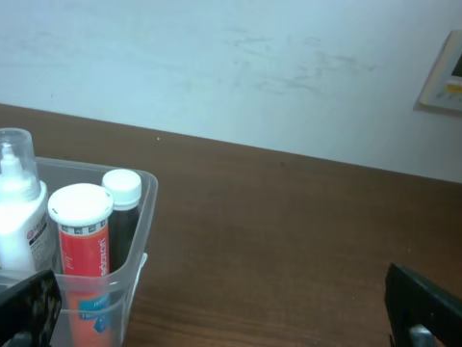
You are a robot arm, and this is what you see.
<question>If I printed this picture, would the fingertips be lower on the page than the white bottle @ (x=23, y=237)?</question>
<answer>yes</answer>
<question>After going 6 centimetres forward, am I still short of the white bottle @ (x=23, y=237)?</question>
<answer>yes</answer>
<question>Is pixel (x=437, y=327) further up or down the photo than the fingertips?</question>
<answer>down</answer>
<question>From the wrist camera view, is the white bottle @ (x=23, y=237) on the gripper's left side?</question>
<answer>yes</answer>
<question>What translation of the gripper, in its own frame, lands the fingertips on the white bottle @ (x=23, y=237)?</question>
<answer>left: 12.9 centimetres; down: 5.8 centimetres; forward: 10.2 centimetres</answer>
